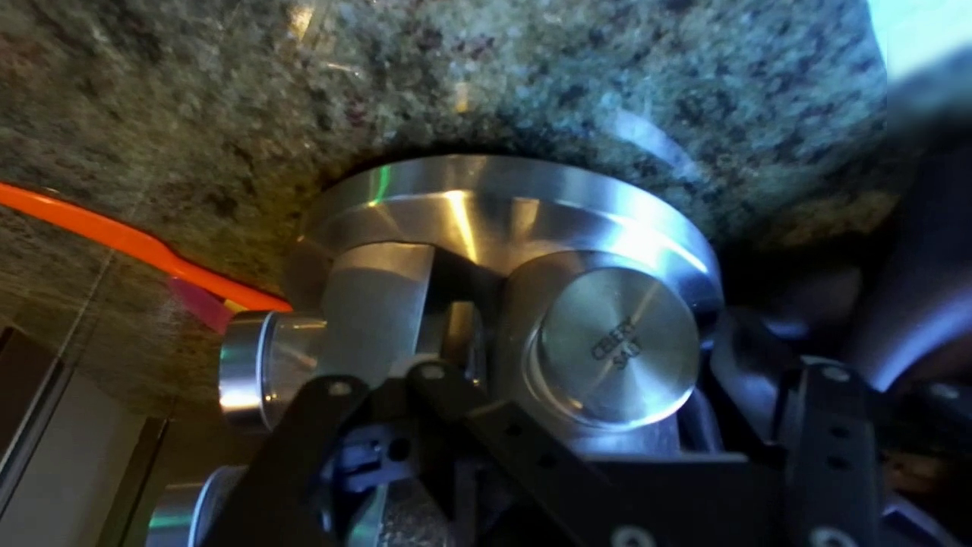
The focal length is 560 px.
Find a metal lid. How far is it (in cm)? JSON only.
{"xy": [616, 363], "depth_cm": 15.4}
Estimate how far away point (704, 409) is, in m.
0.24
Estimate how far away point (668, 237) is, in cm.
19.6
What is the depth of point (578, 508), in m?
0.07
